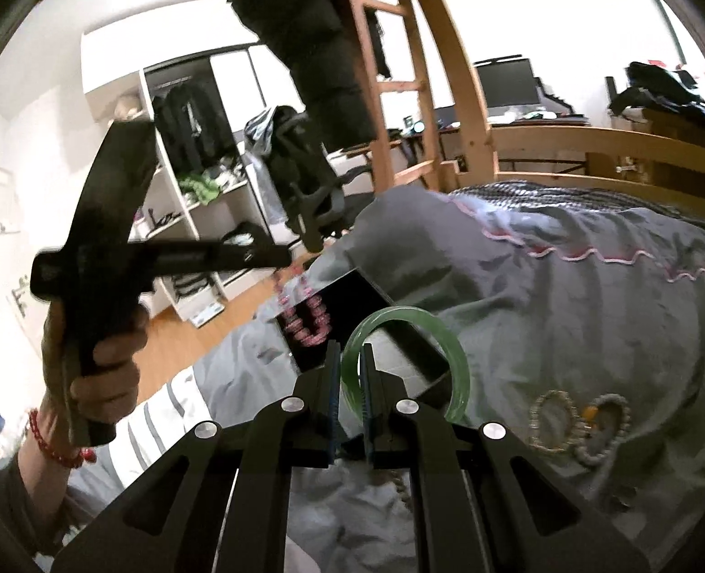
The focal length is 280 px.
Is the point at (337, 100) nearer to the camera than the duvet near (555, 317), or the other way round?
=> The duvet near (555, 317)
Between the point at (332, 179) and the point at (348, 69), which is nearer the lens?
=> The point at (348, 69)
Say how much deeper the point at (172, 327) sits than the point at (431, 137). No need to be exact.
=> Approx. 1.12m
